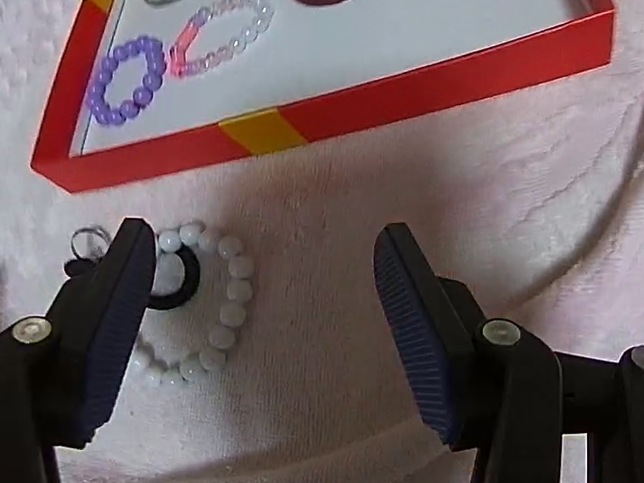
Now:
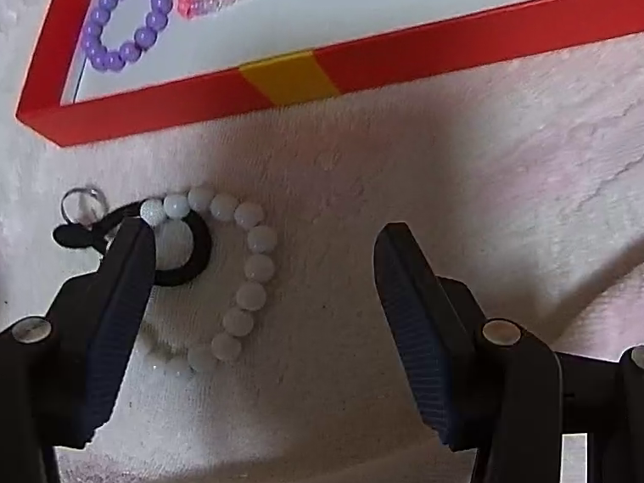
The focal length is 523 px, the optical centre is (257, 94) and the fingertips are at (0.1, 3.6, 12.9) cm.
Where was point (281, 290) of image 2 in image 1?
[257, 309]
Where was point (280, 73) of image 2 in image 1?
[255, 126]
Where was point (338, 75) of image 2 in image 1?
[306, 127]
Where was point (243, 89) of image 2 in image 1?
[224, 141]
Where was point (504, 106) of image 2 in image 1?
[447, 147]
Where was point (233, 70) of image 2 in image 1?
[215, 124]
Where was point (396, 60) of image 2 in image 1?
[355, 112]
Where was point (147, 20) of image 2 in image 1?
[144, 81]
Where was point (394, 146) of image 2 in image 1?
[353, 185]
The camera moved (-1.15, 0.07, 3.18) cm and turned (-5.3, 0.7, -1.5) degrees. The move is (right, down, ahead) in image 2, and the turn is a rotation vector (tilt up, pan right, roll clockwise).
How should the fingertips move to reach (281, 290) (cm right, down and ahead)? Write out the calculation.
Match in image 1: (257, 309)
Lens distortion: too large to triangulate
Depth by eye ≈ 15.6 cm
Right of the camera ≈ 0.7 cm
Down from the camera ≈ 6.1 cm
Offset = (right, down, depth) - fingertips = (0.7, 6.1, 15.6) - (0.1, 3.6, 12.9) = (0.6, 2.5, 2.7) cm
If I closed now, would that point be between the fingertips? no
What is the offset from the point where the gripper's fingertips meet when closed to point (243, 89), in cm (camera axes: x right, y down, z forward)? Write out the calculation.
Match in image 1: (224, 141)
Lens distortion: small
Corrected for the turn = (224, 141) rotated by (5.3, -0.7, 1.5) degrees = (217, 92)
Disparity in x = 217 - 243 = -26 px
Pixels from centre = 217 - 257 = -40 px
Depth = (focal length * move right - pixels from centre * move ahead) / disparity = (523 * (-1.15) - (-40) * 3.18) / (-26) = (-601.45 - (-127.2)) / (-26) = -474.25 / (-26) = 18.2 cm
Right of the camera = (x - centre x) * depth / focal length = (243 - 257) * 18.2 / 523 = -0.5 cm
Down from the camera = (y - centre y) * depth / focal length = (89 - 94) * 18.2 / 523 = -0.2 cm
Offset = (right, down, depth) - fingertips = (-0.5, -0.2, 18.2) - (0.1, 3.6, 12.9) = (-0.6, -3.8, 5.3) cm
If I closed now, would that point be between the fingertips? no
